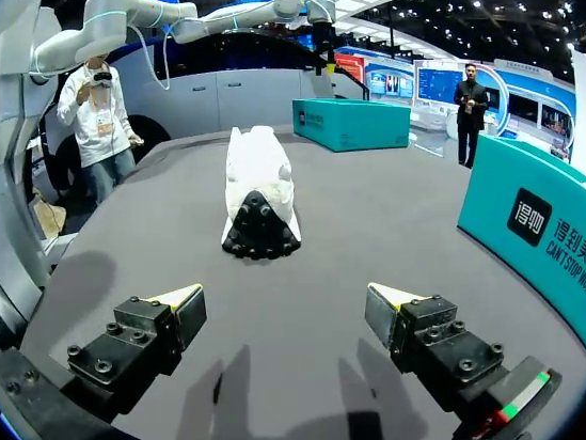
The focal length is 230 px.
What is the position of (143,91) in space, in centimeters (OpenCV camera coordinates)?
(-174.0, -148.0, 189.5)

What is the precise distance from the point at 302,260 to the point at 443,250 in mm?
179

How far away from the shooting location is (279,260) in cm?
24.3

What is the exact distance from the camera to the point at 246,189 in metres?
0.209

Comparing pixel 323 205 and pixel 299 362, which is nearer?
pixel 299 362

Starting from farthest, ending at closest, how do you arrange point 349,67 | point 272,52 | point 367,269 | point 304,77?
point 349,67, point 304,77, point 272,52, point 367,269

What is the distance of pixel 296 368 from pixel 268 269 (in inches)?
4.40

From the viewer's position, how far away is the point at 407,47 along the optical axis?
4.863 meters

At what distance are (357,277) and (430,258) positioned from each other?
98mm

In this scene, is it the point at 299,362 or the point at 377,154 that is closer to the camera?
the point at 299,362

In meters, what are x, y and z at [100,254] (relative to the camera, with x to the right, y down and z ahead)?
(-0.273, 0.055, 0.235)

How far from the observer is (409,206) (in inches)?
13.27

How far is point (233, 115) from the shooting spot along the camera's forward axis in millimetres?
2474

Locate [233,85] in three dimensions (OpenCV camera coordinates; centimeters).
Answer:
(-70.1, -158.0, 227.7)

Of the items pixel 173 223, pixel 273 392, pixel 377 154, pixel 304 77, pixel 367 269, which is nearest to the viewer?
pixel 273 392

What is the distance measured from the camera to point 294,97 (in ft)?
8.535

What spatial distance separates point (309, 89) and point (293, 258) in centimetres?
293.3

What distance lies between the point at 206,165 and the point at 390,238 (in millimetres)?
483

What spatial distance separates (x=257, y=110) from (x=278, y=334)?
281.4cm

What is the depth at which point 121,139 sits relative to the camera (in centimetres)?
106.1

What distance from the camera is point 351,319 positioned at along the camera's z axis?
174 millimetres

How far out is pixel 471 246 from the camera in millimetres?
236

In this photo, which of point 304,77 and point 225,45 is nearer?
point 225,45
